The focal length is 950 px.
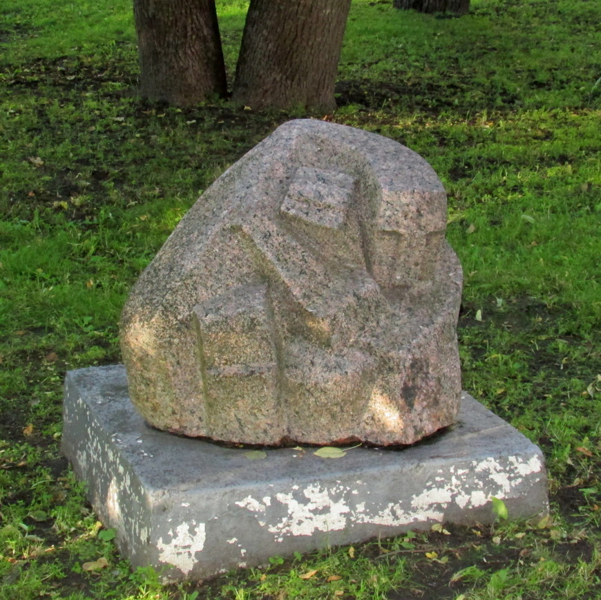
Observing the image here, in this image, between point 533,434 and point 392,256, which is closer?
point 392,256

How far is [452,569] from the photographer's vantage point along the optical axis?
3553 mm

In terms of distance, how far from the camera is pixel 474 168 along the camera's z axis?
820 centimetres

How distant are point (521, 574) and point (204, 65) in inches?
272

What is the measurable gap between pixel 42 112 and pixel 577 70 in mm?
6075

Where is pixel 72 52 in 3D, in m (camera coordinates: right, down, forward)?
(-2.91, -3.14, 12.05)

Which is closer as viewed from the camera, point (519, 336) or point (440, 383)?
point (440, 383)

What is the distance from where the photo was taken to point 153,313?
3572mm

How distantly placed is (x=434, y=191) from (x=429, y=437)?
39.2 inches

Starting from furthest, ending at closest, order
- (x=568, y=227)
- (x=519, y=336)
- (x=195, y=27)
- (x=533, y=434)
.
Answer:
(x=195, y=27) > (x=568, y=227) > (x=519, y=336) > (x=533, y=434)

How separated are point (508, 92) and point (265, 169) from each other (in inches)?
285

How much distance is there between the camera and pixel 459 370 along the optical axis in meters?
3.84

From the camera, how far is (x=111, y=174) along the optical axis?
7980mm

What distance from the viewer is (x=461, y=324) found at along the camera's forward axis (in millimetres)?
5840

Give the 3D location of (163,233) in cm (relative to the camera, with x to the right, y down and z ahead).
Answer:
(-101, -48, 695)

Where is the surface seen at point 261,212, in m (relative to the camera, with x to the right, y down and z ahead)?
(-0.15, -0.33, 3.61)

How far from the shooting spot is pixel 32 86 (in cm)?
1041

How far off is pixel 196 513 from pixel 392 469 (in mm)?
764

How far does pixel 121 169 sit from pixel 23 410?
12.0 feet

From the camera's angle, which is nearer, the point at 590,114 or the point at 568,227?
the point at 568,227

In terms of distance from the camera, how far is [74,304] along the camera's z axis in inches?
235

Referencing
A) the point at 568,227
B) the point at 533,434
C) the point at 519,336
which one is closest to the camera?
the point at 533,434

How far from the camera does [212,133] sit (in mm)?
8719
